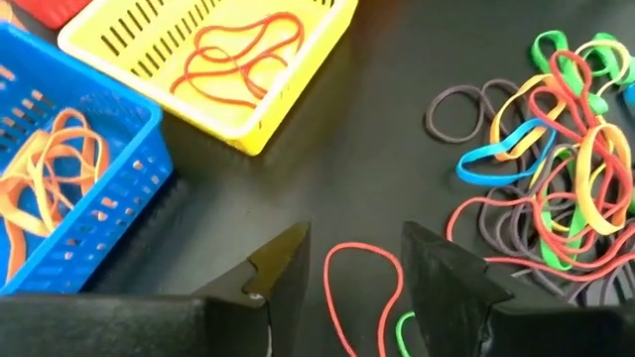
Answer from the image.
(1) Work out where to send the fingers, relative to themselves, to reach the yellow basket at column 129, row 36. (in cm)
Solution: left 12.1 centimeters; up 7.2 centimeters; forward 10.5 centimeters
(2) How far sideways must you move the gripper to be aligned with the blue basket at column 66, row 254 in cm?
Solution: left 11.7 centimeters
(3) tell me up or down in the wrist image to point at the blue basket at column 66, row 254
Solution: down
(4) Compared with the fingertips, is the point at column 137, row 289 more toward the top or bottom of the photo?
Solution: bottom
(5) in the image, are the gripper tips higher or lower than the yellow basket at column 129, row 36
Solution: lower
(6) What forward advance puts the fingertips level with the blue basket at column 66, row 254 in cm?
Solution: about 1.8 centimeters
